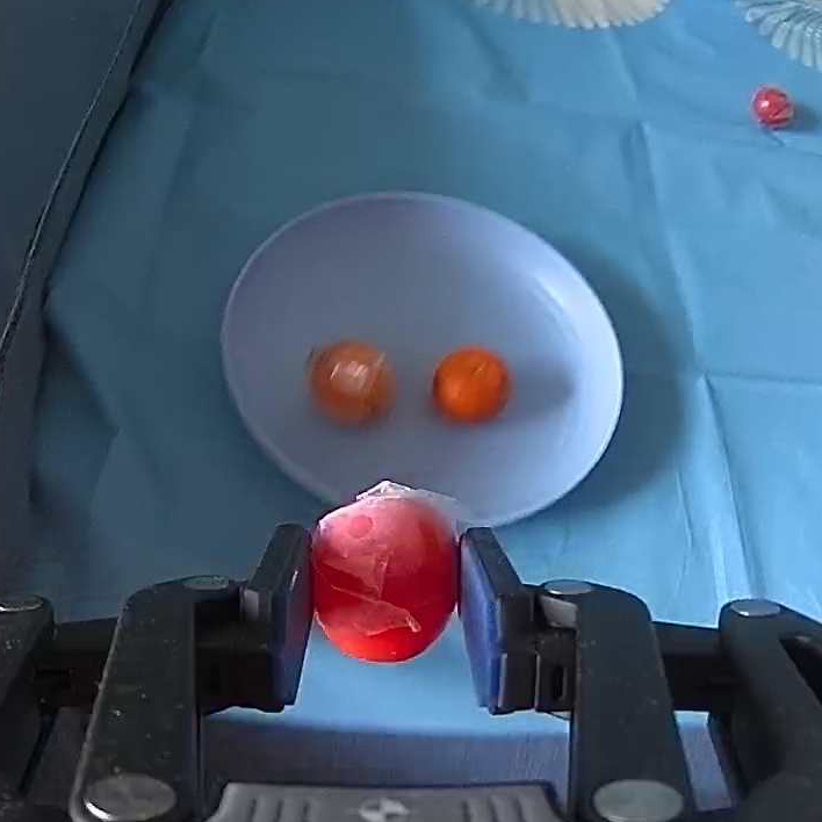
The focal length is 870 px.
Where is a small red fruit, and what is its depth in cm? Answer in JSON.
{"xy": [772, 105], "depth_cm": 59.4}
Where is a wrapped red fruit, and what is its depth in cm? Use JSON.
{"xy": [382, 595], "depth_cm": 13.1}
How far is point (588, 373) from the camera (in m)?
0.43
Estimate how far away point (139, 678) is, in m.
0.08
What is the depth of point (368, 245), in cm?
46.3
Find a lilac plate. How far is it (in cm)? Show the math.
Pixel: (555, 305)
Edge pixels: (222, 319), (622, 394)
Apparent size = √((622 − 222)² + (394 − 319)²) = 407 px
Actual size ≈ 19.9 cm
Depth = focal length × actual size / apparent size = 870 × 19.9 / 407 = 42.5 cm
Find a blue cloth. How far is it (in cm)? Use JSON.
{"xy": [820, 469], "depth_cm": 43.4}
